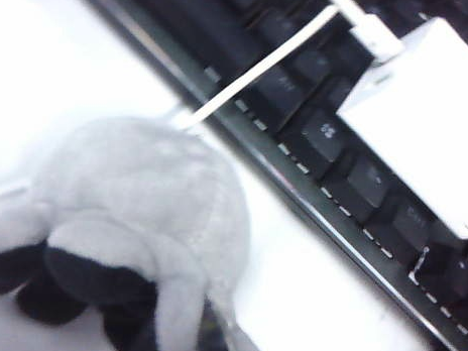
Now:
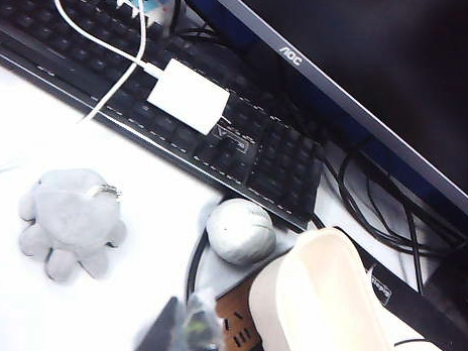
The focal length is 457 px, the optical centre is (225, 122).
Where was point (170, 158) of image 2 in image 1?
[349, 257]
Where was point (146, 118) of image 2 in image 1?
[326, 160]
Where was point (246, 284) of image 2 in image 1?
out of view
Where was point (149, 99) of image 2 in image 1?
[347, 114]
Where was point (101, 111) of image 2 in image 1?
[221, 113]
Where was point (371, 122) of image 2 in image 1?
out of view
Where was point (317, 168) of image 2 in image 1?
out of view
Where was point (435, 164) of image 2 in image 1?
out of view
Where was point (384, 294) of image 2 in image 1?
out of view
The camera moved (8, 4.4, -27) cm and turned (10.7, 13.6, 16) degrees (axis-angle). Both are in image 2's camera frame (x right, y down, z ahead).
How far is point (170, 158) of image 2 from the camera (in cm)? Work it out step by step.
Same point in image 1: (349, 257)
Lens distortion: small
Corrected for the turn = (349, 257) rotated by (-10.7, -13.6, -16) degrees = (288, 320)
Disparity in y = 320 − 158 = 162 px
Pixels from centre = 320 − 122 = 198 px
Depth = (focal length × move down − pixels from centre × move ahead) / disparity = (457 × 4.4 − 198 × (-27)) / 162 = (2010.8 − (-5346)) / 162 = 7356.8 / 162 = 45.4 cm
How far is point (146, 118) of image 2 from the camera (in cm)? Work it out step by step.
Same point in image 1: (326, 160)
Lens distortion: small
Corrected for the turn = (326, 160) rotated by (-10.7, -13.6, -16) degrees = (237, 231)
Disparity in y = 231 − 118 = 113 px
Pixels from centre = 231 − 122 = 109 px
Depth = (focal length × move down − pixels from centre × move ahead) / disparity = (457 × 4.4 − 109 × (-27)) / 113 = (2010.8 − (-2943)) / 113 = 4953.8 / 113 = 43.8 cm
